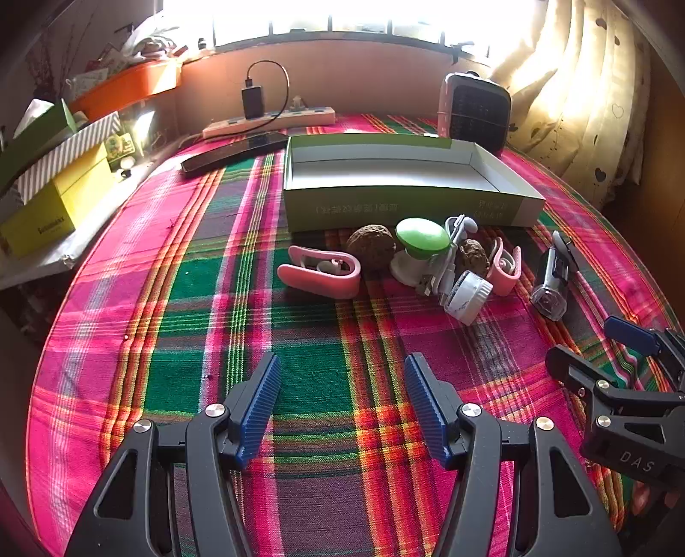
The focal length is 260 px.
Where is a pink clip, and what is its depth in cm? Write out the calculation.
Position in the image: (326, 273)
Endpoints: (278, 266), (360, 278)
Apparent span = sqrt((360 - 278)^2 + (278 - 266)^2) = 83 px
True span ≈ 4.6 cm
Distance from the camera = focal length * true span / apparent span = 260 * 4.6 / 83 = 14.4 cm
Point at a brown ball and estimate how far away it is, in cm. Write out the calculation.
Position in the image: (372, 244)
Endpoints: (358, 229), (388, 265)
Apparent span = sqrt((388 - 358)^2 + (265 - 229)^2) = 47 px
True span ≈ 2.8 cm
Distance from the camera = focal length * true span / apparent span = 260 * 2.8 / 47 = 15.5 cm
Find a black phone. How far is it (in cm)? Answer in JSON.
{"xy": [262, 144], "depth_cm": 31.2}
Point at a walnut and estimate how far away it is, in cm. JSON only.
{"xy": [472, 258], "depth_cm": 14.3}
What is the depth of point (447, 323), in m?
0.14
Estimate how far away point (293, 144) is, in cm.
26.2
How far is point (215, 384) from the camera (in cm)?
11.6
